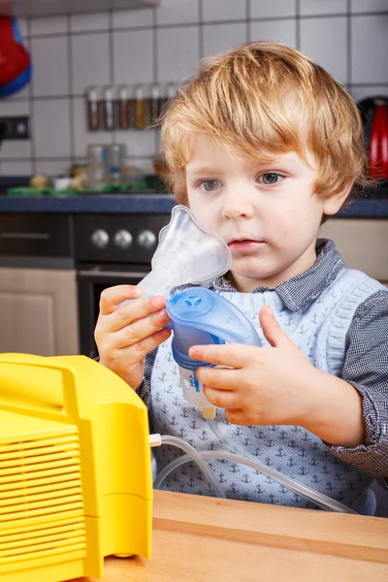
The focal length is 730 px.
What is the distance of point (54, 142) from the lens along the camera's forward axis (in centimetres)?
311

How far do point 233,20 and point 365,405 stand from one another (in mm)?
2323

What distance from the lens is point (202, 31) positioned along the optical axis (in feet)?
9.30

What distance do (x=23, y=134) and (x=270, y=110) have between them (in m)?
2.41

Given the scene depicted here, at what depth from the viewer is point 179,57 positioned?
9.42 ft

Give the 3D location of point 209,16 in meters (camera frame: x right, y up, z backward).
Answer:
(0.06, 1.06, -2.81)

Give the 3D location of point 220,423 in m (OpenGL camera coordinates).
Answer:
(0.04, -0.18, -0.98)

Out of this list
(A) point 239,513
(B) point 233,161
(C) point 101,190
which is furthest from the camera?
(C) point 101,190

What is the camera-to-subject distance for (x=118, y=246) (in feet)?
7.69

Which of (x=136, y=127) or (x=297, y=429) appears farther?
(x=136, y=127)

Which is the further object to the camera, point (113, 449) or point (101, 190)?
point (101, 190)

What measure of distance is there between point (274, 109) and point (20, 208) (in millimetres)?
1697

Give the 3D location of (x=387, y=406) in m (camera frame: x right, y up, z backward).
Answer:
(0.21, -0.12, -0.78)

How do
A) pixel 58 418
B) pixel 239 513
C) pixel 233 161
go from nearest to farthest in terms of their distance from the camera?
pixel 58 418 → pixel 239 513 → pixel 233 161

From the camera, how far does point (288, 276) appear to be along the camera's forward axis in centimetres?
104

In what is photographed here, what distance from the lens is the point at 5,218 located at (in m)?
2.53

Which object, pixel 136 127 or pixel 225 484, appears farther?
pixel 136 127

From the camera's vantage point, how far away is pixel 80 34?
302 cm

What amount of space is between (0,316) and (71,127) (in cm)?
93

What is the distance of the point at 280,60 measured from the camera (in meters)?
0.98

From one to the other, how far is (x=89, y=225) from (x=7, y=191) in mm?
544

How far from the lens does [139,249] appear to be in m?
2.32

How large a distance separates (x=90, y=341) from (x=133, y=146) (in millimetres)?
942
